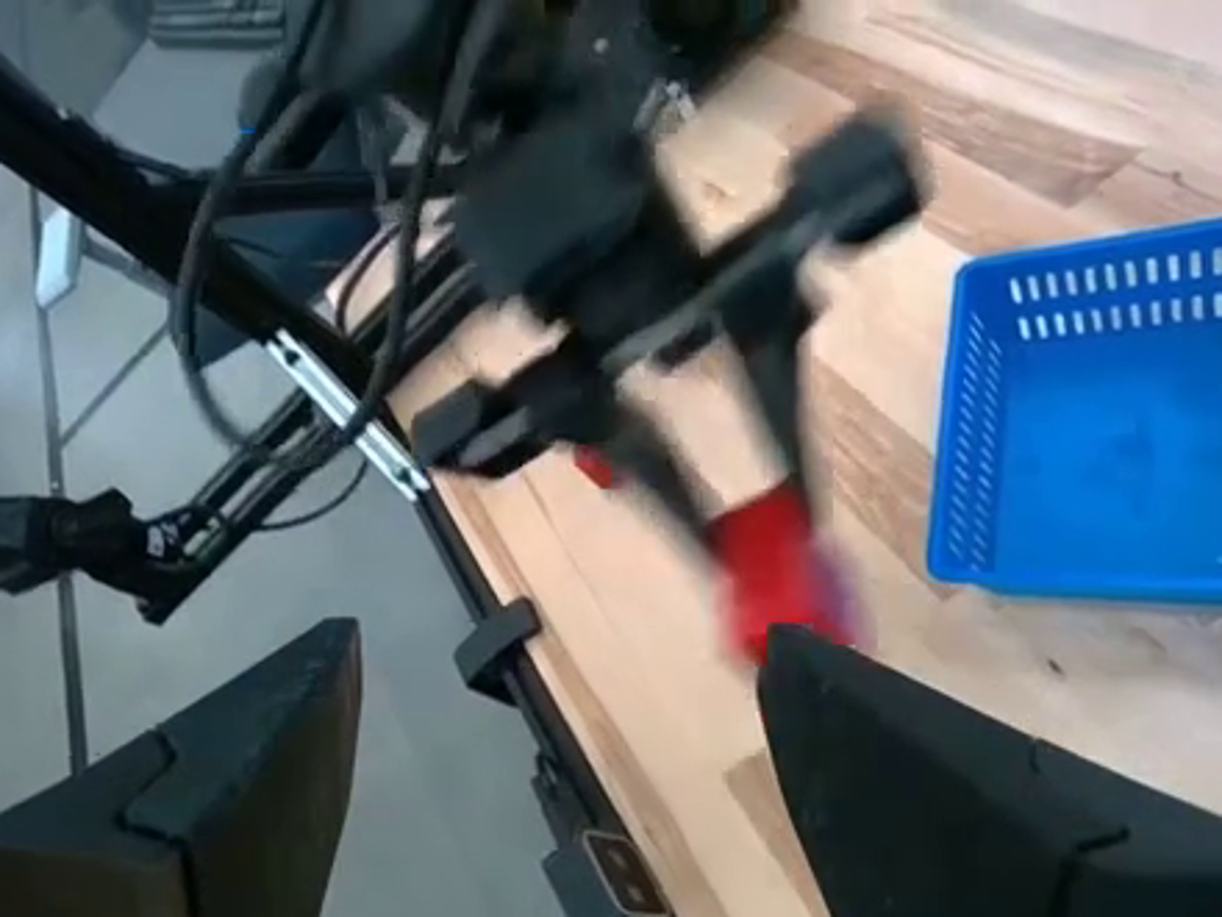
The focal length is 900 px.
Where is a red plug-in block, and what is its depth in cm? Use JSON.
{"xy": [784, 582], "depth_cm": 25.2}
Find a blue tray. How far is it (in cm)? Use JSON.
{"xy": [1123, 393], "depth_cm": 39.3}
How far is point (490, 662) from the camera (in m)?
0.540
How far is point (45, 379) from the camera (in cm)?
355.2
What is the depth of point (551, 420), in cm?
29.3
